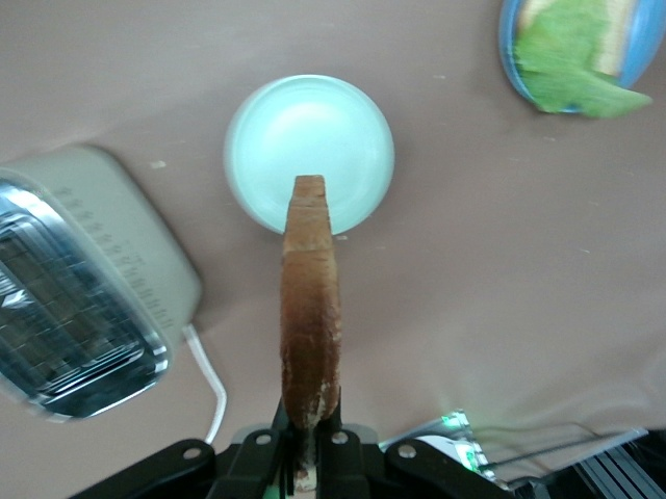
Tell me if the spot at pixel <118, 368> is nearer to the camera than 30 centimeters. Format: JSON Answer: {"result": false}
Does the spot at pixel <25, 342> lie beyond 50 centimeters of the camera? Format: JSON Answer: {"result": false}
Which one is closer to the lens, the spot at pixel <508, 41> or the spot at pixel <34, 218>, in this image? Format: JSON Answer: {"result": "spot at pixel <34, 218>"}
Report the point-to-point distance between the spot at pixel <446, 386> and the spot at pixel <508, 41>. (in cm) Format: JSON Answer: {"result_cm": 52.6}
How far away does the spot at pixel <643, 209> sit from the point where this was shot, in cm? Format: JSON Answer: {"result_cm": 60.1}
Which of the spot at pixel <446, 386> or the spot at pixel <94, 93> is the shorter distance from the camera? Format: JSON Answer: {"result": "spot at pixel <94, 93>"}
